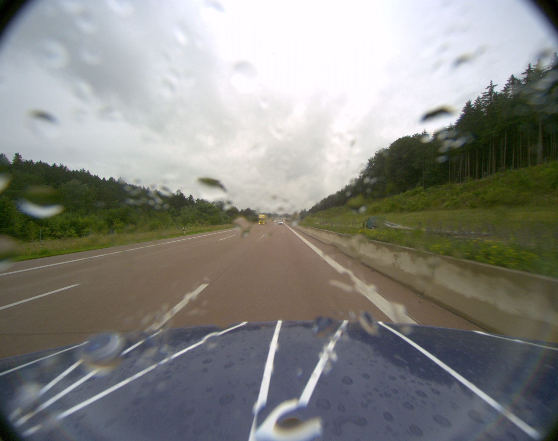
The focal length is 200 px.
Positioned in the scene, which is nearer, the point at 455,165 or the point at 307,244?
the point at 307,244

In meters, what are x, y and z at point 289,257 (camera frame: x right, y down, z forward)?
(0.41, 1.55, 8.67)

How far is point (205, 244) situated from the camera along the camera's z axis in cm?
1502

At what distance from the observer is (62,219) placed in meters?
27.0

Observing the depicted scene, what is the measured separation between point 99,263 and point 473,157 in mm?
84965

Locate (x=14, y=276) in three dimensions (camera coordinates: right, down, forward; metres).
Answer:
(-9.31, 1.87, 6.88)

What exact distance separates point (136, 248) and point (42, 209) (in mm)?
23774

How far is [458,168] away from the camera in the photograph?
212ft

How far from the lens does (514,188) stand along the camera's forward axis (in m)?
29.6

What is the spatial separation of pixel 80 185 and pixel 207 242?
9166 centimetres

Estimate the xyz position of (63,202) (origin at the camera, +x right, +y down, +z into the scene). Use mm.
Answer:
(-84806, -8095, 76717)

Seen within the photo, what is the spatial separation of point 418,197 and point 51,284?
7133 centimetres

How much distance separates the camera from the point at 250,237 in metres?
19.5

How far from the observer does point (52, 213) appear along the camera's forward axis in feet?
99.3

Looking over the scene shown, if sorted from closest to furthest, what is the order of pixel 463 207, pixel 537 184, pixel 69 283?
pixel 69 283 < pixel 537 184 < pixel 463 207

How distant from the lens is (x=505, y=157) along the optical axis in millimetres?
54461

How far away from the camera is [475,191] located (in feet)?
128

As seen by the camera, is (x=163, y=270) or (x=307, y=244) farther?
(x=307, y=244)

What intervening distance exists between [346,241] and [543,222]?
91.3ft

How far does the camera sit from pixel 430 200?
149 feet

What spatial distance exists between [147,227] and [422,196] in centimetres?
7186

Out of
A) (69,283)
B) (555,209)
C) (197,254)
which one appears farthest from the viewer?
(555,209)

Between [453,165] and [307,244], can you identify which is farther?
[453,165]
